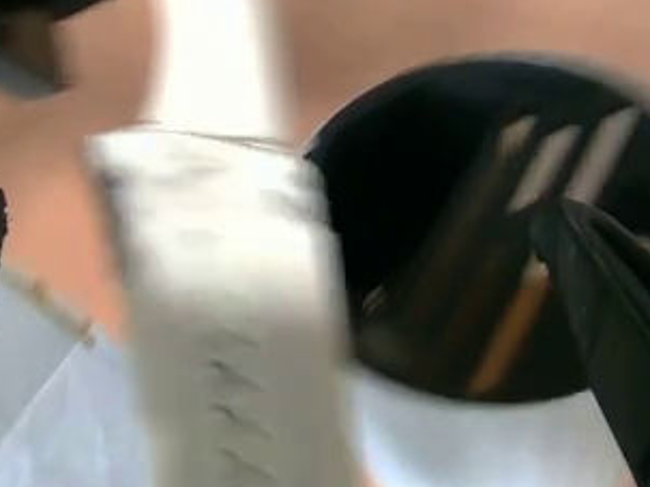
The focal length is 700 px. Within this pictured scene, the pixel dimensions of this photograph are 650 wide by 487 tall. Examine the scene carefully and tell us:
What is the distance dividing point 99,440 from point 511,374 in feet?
4.50

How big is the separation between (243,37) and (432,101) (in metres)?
0.16

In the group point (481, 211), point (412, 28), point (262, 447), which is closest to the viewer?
point (262, 447)

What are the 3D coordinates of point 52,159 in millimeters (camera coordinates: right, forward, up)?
(-254, 625, 78)

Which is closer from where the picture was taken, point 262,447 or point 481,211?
point 262,447

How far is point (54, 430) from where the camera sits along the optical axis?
4.829 ft

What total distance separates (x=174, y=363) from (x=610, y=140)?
189 mm

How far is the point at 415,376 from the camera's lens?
223mm

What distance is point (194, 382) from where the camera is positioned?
0.373 feet

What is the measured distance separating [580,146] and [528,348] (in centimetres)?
7.6

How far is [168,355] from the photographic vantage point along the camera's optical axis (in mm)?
113

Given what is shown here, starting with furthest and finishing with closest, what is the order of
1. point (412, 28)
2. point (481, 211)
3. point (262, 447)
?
point (412, 28)
point (481, 211)
point (262, 447)

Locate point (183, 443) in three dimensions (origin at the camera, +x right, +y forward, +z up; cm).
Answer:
(-2.3, 11.4, -3.3)

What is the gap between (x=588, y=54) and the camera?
0.53 m

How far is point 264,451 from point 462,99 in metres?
0.19

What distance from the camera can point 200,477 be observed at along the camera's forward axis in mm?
114

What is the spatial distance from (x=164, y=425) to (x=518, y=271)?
0.15 meters

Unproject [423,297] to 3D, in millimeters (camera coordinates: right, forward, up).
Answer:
(31, 237, -18)

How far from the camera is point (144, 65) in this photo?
65.7 centimetres

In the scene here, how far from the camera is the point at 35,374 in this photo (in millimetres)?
1465

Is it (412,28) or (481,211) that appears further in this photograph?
(412,28)

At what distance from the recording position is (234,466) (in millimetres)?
114
